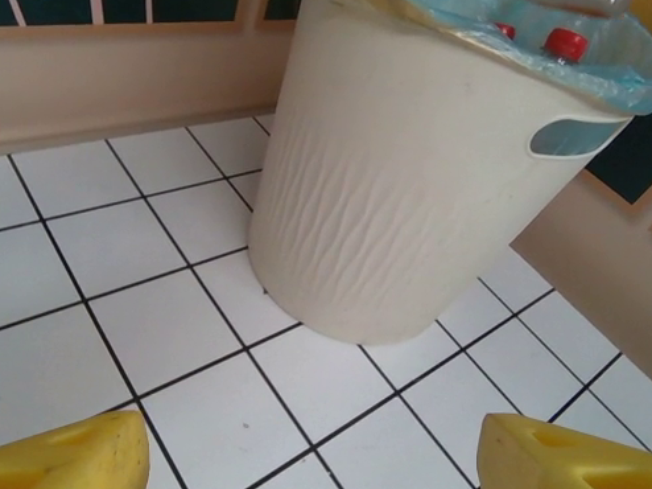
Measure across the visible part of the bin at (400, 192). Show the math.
Real span ≈ 21.5 cm
Opposite edges: (277, 107), (583, 168)
Apparent span = sqrt((583 - 277)^2 + (168 - 107)^2) = 312 px
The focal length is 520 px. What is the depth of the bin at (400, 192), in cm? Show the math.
Depth = focal length * real span / apparent span = 520 * 21.5 / 312 = 35.8 cm
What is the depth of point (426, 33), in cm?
27.4
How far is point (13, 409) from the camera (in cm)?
36.2
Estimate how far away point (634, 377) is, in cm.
57.3
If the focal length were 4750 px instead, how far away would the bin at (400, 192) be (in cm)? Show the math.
Depth = focal length * real span / apparent span = 4750 * 21.5 / 312 = 327.3 cm
